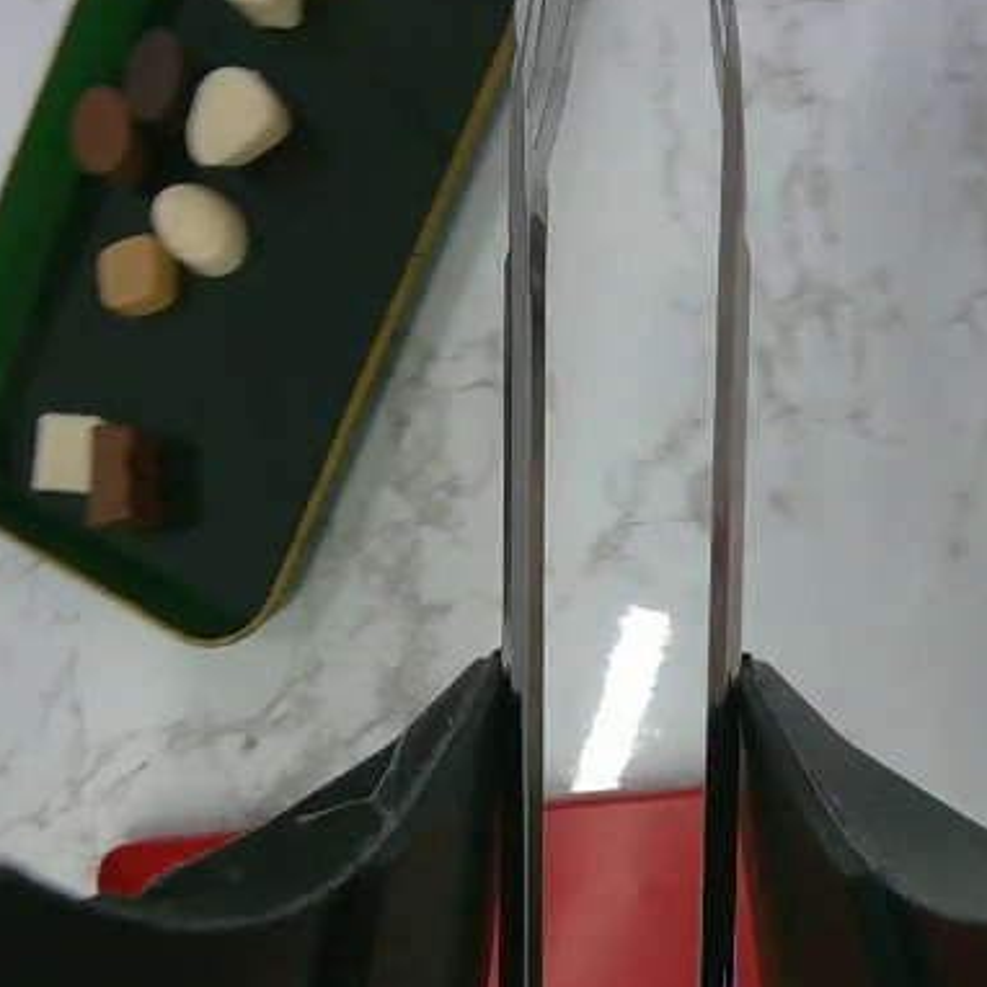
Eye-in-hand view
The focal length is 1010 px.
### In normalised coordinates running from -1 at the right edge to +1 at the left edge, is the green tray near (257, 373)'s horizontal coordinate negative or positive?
Positive.

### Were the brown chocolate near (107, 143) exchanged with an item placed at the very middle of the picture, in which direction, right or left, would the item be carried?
Left.

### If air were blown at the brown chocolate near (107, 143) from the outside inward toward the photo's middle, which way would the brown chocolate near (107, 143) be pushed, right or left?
Right.

